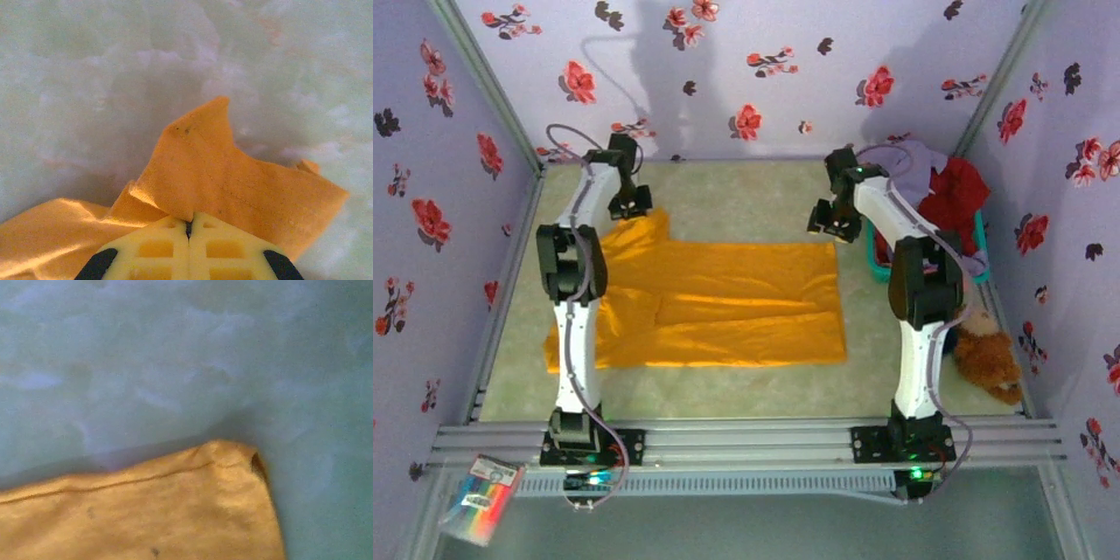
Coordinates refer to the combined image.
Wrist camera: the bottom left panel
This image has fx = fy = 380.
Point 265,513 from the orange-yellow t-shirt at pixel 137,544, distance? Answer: 2.3 inches
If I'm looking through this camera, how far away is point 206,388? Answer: 5.9 inches
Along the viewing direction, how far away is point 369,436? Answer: 5.7 inches
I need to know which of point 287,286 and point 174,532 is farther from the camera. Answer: Point 174,532
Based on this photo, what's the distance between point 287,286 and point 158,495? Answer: 3.7 inches
